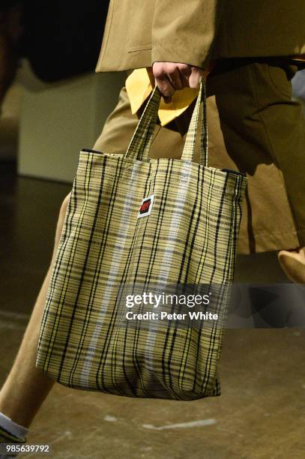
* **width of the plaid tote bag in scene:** 0.3m.
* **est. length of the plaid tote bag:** 0.6m.
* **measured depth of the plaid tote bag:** 2.5m.
